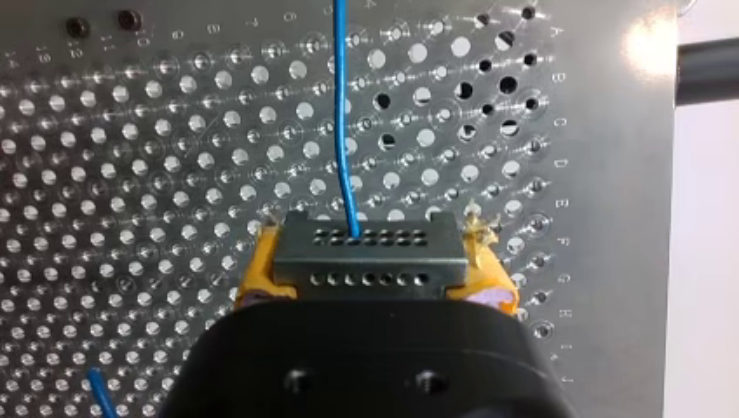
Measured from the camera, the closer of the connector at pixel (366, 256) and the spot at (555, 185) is the connector at pixel (366, 256).
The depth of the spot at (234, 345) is 79 mm.
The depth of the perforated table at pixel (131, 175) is 296 mm.
